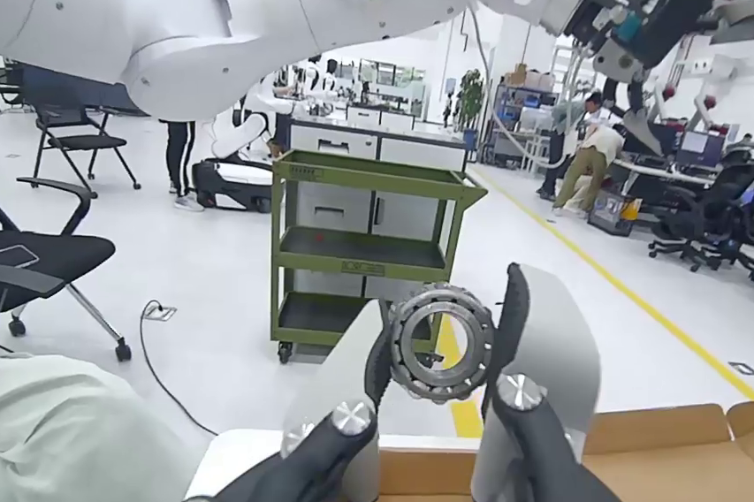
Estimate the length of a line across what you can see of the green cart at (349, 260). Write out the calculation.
Physical span ~ 62.9 cm
Edges: (271, 255), (451, 268)
Apparent span = sqrt((451 - 271)**2 + (268 - 255)**2) = 180 px
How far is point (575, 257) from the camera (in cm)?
328.4
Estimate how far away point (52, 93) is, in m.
2.848
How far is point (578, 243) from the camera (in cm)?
363.2
